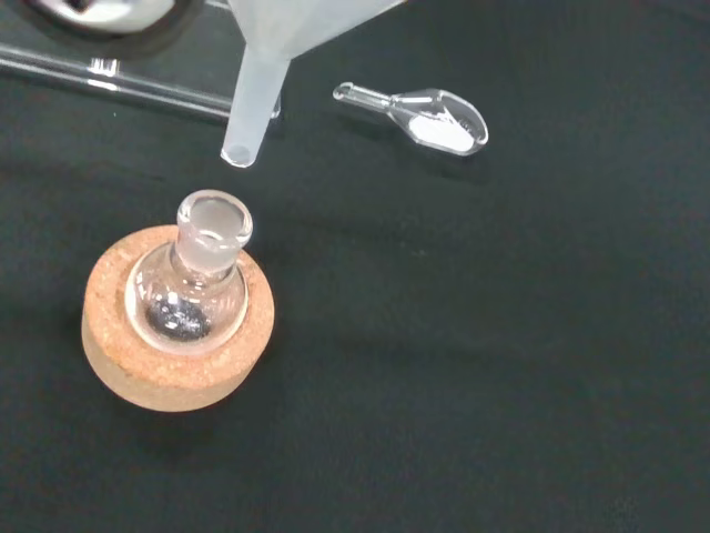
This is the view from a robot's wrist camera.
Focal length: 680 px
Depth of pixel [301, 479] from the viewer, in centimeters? Roughly 30.1 centimeters from the viewpoint.
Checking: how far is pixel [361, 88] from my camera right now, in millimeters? Approximately 426 millimeters.
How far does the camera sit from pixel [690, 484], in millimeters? Approximately 386 millimeters.
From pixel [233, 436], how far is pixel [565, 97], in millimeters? The distance is about 381 millimeters.
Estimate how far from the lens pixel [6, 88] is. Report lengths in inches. 13.5 inches from the camera.
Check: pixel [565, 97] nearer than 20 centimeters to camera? no
